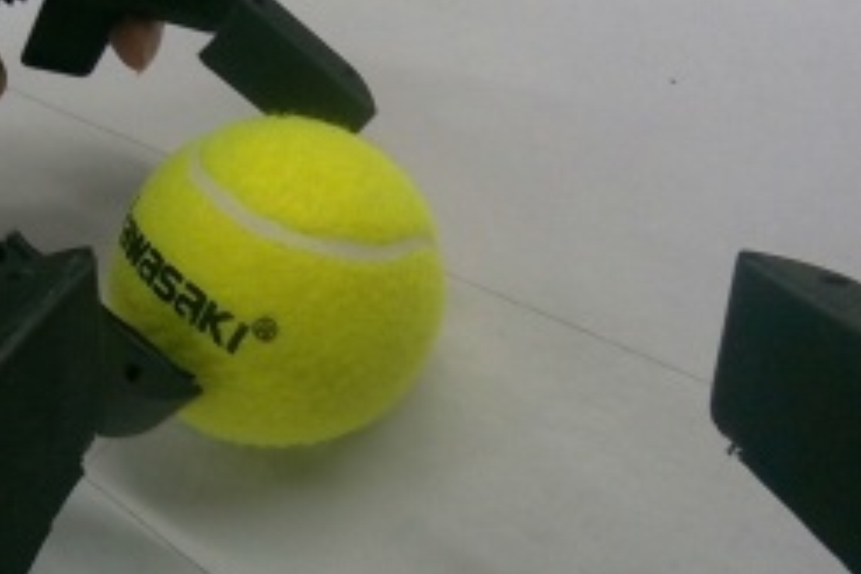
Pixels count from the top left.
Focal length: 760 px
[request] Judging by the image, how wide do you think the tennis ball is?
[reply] 5.3 cm.
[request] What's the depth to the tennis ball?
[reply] 12.7 cm.
